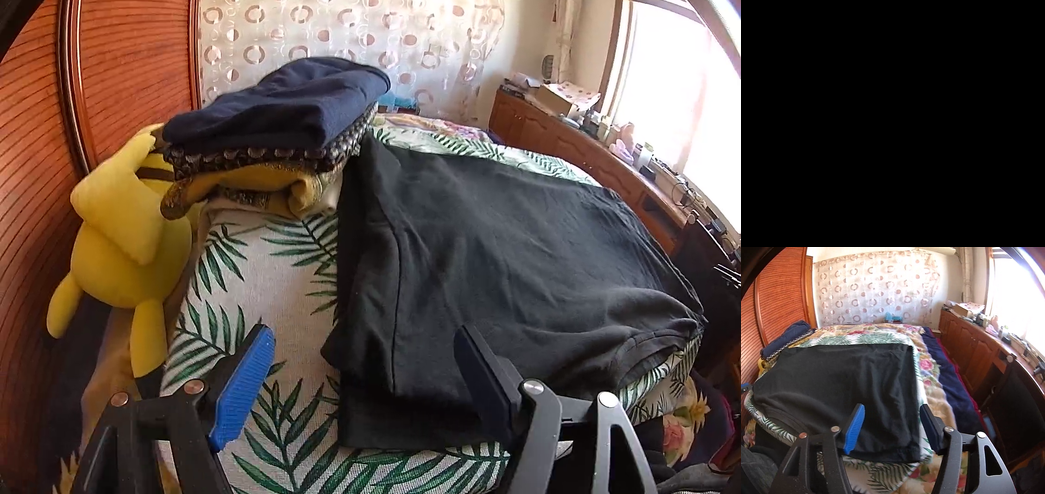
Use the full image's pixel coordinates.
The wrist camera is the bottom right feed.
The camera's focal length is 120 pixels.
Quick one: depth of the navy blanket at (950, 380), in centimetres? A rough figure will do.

The camera is 66 cm from the navy blanket at (950, 380).

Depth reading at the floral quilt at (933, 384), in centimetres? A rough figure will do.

The camera is 64 cm from the floral quilt at (933, 384).

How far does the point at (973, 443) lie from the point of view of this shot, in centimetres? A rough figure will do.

Estimated at 6 cm.

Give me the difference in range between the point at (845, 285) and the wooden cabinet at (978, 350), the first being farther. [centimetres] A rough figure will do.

Roughly 47 cm.

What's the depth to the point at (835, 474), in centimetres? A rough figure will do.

Depth: 4 cm.

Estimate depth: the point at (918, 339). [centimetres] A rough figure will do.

I'd say 106 cm.

